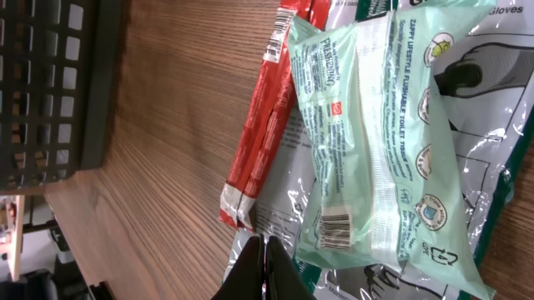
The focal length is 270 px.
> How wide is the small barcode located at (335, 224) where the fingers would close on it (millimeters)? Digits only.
12
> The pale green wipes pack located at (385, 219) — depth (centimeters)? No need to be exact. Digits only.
11
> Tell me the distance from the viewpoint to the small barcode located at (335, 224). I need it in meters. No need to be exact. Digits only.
0.12
